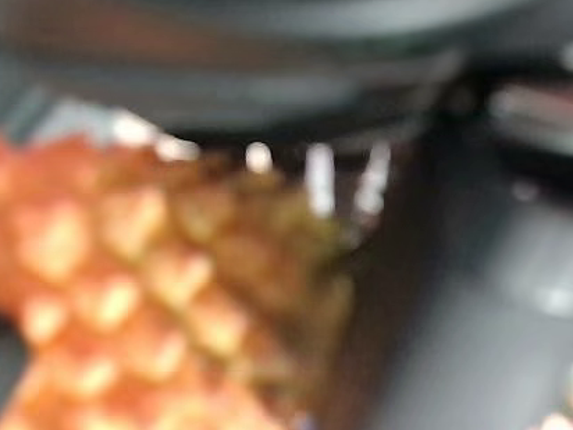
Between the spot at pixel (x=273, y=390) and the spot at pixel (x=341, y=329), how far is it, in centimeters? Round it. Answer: Looks like 3 cm.
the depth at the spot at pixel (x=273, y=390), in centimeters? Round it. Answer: It's about 10 cm away.
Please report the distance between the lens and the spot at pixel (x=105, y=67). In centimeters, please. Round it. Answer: The depth is 6 cm.
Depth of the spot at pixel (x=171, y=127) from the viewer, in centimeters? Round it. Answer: Its depth is about 8 cm.
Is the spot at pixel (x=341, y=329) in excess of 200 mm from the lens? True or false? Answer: false
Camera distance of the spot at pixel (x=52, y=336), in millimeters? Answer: About 119 mm from the camera.
